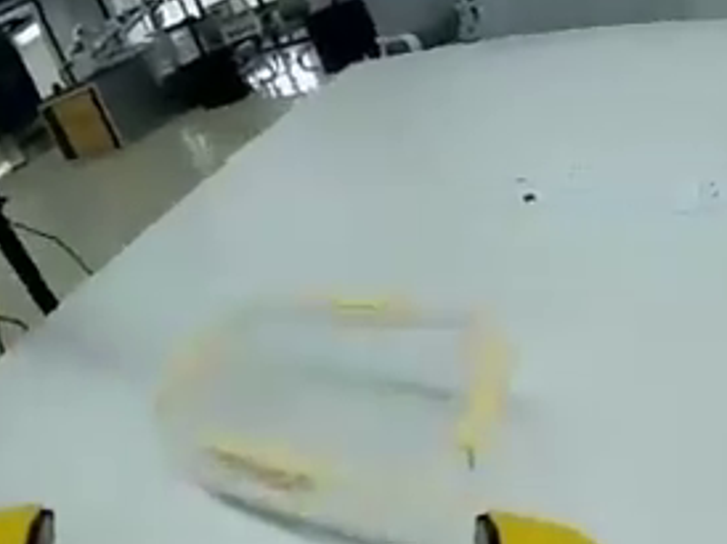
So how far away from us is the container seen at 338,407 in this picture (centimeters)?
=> Roughly 35.7cm.
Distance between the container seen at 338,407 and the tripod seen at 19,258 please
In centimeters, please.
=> ~70.7cm
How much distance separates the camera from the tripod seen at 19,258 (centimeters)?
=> The tripod seen at 19,258 sits about 79.4cm away.
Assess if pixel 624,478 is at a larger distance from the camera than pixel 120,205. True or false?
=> false
